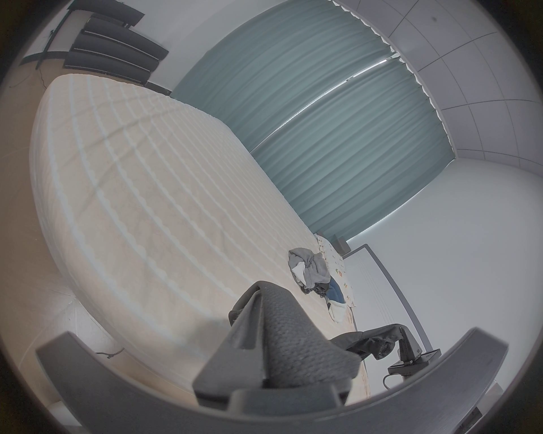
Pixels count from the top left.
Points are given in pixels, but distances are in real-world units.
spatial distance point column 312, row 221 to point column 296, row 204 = 31 centimeters
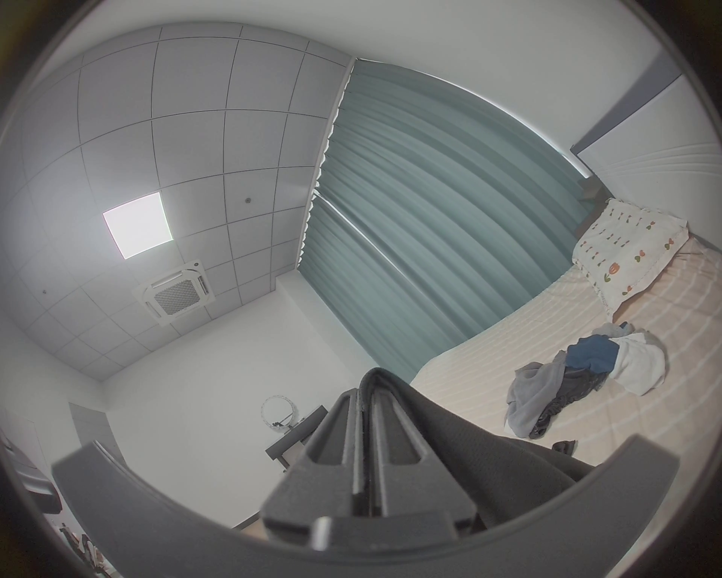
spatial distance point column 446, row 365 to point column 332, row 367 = 219 centimeters
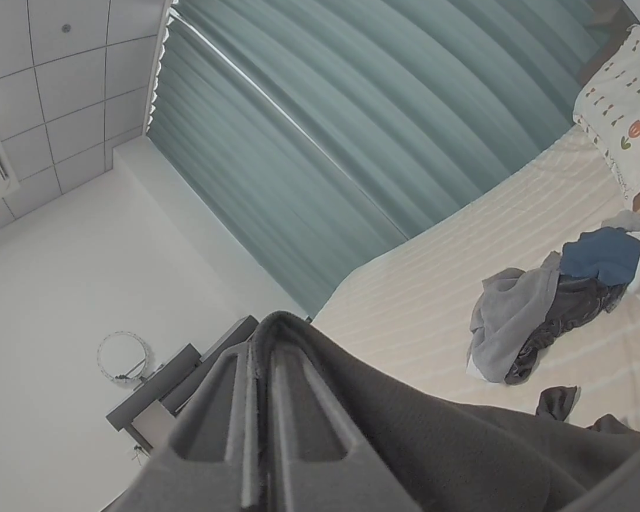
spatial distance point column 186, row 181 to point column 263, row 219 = 112 centimeters
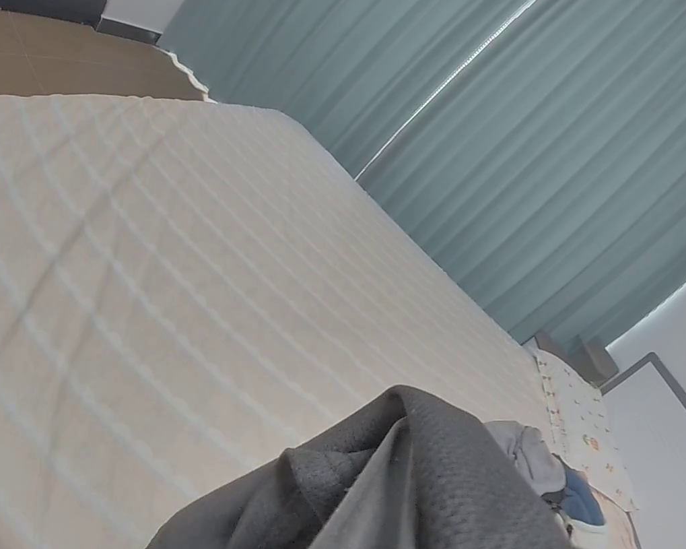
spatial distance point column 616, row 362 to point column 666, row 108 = 136 centimeters
